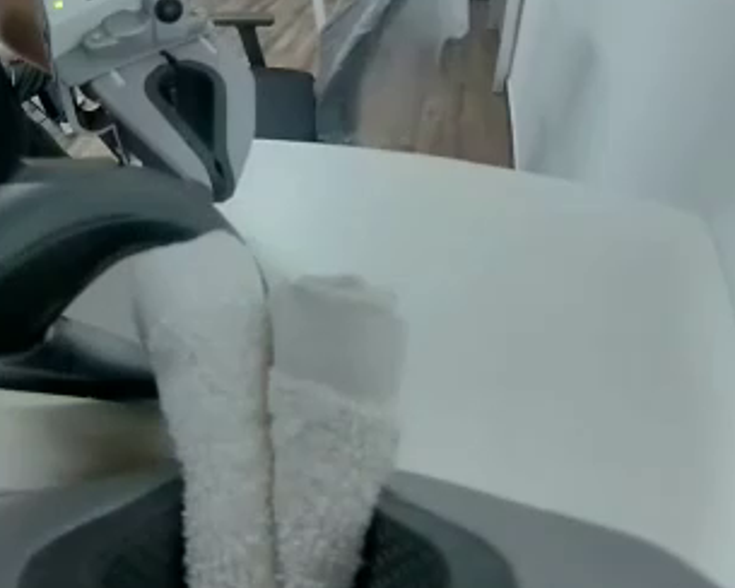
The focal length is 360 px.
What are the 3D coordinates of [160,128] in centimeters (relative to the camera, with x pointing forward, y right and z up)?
(15.3, -10.2, 8.5)

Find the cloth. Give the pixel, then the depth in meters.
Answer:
(268, 432), 0.075 meters

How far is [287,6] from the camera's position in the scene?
2.404 metres

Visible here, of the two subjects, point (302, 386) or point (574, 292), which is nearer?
point (302, 386)

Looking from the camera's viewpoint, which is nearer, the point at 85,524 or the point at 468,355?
the point at 85,524

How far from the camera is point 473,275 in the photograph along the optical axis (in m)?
0.292

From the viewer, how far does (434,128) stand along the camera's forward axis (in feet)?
5.160

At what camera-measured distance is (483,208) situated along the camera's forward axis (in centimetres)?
32.8

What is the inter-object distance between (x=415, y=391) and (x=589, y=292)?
0.161 m

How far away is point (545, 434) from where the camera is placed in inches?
9.04

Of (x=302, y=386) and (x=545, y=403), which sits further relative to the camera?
(x=545, y=403)

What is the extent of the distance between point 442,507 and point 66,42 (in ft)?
0.820

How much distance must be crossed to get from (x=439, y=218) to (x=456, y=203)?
2.5 cm

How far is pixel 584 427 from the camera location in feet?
0.757

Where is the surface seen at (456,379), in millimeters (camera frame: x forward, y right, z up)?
(250, 61, -58)

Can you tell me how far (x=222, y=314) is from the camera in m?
0.082

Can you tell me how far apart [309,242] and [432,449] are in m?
0.190

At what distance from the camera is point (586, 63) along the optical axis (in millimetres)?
677
